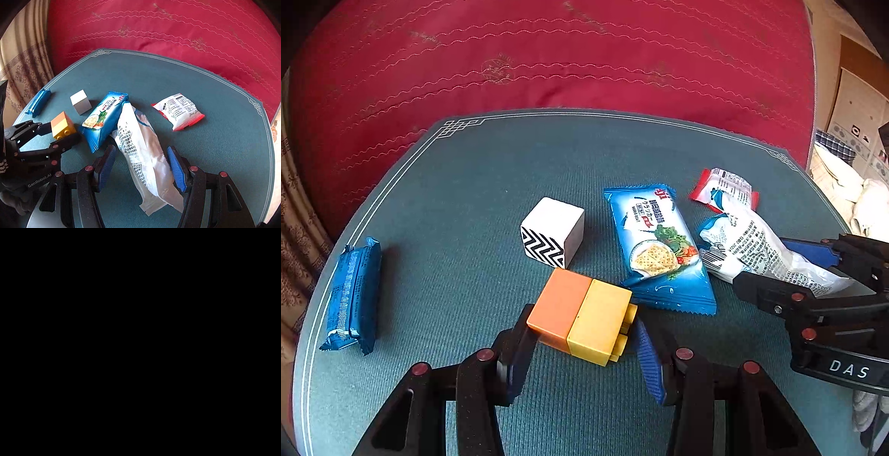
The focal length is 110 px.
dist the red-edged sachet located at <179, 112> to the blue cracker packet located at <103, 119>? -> approximately 11.1cm
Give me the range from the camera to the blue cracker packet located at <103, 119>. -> approximately 14.5cm
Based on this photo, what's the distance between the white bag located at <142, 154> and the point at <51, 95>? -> approximately 30.7cm
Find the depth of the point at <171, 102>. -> approximately 16.9cm
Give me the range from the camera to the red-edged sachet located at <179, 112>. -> approximately 15.6cm
